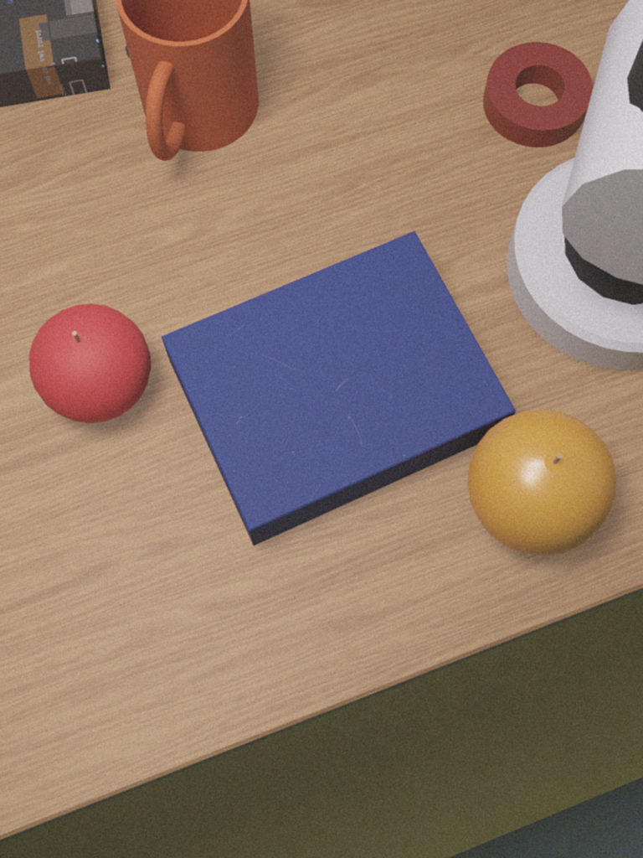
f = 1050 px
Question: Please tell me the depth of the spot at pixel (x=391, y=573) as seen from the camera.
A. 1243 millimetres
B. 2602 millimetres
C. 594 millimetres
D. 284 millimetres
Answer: C

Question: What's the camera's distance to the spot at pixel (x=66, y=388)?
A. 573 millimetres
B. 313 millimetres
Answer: A

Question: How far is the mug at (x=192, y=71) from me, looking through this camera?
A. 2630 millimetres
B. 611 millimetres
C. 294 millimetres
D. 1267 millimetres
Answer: B

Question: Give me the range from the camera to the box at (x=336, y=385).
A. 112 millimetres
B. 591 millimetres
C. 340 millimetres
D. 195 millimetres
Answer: B

